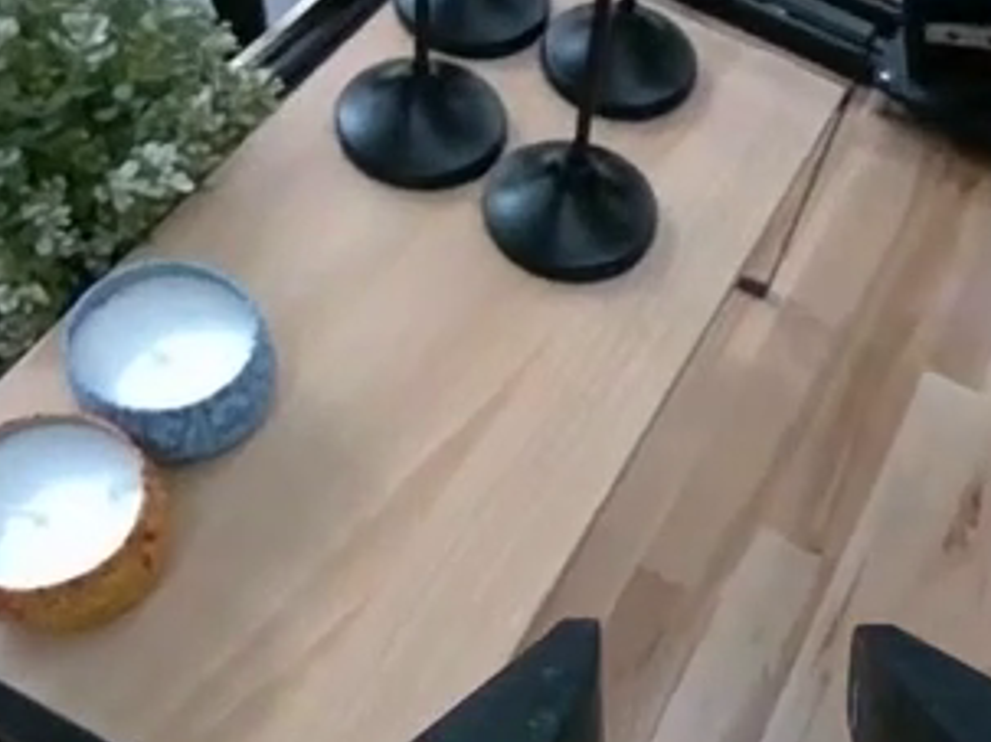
<question>The blue-patterned candle tin width (centimeters)? Reply in plain English.</question>
<answer>About 6.7 cm, judging by the image.</answer>
<question>i need the depth for the tallest holder at pixel (479, 11)
Use centimeters. Reply in plain English.</question>
<answer>45.7 cm or so.</answer>
<question>Please report the distance between the lens and the blue-patterned candle tin. Use centimeters. Reply in plain English.</question>
<answer>32.9 cm from the camera.</answer>
